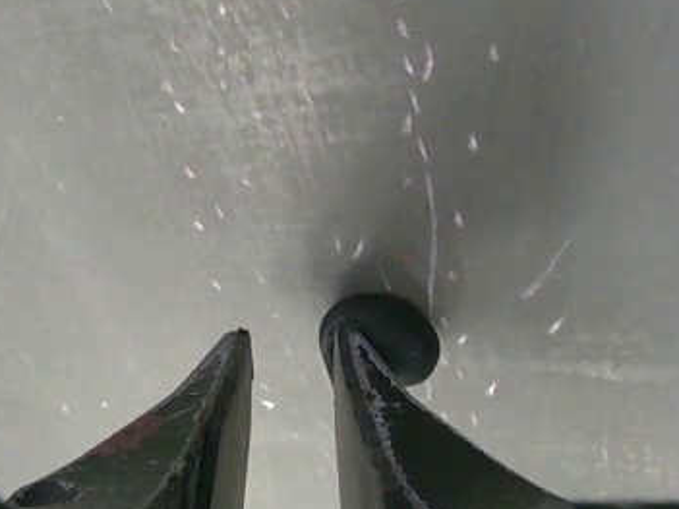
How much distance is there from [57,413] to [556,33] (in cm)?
17.8

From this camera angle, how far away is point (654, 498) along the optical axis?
0.161 m

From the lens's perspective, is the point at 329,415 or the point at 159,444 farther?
the point at 329,415

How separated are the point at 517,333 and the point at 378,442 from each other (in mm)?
64

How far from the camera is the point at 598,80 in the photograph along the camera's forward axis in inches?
4.53

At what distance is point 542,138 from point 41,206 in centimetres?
11.3

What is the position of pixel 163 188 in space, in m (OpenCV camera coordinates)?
(-0.037, -0.014, 0.157)

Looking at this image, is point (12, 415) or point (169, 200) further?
point (12, 415)

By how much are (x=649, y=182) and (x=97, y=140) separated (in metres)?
0.106

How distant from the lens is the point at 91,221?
0.170m

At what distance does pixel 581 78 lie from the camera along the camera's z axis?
0.379ft

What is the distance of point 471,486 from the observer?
7.8 centimetres

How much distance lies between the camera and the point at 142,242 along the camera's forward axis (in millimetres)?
168

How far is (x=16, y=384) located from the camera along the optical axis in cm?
22.1

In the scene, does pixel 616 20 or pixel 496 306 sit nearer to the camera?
pixel 616 20

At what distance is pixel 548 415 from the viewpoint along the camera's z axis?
0.157 metres

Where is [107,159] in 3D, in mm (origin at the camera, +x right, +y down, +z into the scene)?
(-49, -20, 158)
